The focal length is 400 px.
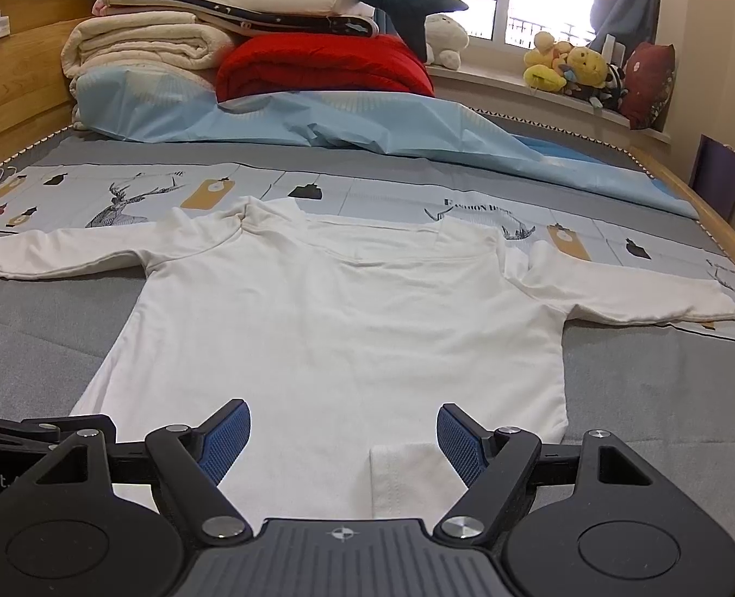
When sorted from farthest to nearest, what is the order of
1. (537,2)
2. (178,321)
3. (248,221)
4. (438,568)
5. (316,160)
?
1. (537,2)
2. (316,160)
3. (248,221)
4. (178,321)
5. (438,568)

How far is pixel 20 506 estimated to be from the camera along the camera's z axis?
44 mm

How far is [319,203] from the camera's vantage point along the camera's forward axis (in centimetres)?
63.3

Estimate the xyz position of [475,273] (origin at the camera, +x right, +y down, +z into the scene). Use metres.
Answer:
(0.137, -0.032, 0.502)

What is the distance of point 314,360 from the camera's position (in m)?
0.364

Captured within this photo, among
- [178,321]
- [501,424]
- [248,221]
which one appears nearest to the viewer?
[501,424]

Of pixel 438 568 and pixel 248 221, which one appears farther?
pixel 248 221

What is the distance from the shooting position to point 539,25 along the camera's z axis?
67.69 inches

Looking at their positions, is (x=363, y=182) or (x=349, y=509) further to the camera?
(x=363, y=182)

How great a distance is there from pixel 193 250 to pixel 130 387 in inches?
9.06

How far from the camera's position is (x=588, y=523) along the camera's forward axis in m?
0.053

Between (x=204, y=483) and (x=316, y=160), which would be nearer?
(x=204, y=483)

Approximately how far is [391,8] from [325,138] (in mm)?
478

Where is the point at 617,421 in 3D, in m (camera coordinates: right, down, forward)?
(0.245, 0.116, 0.328)

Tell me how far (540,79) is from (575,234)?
91.1cm

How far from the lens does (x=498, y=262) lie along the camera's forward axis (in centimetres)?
50.8

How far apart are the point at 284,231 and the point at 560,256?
399 mm

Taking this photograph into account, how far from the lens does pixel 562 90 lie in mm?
1255

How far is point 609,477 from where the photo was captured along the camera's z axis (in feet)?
0.246

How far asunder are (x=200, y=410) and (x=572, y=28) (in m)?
2.443

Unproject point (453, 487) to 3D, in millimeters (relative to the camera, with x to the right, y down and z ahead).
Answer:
(64, 138, 271)

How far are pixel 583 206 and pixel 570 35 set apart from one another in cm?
171.4

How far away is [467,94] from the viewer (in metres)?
1.285
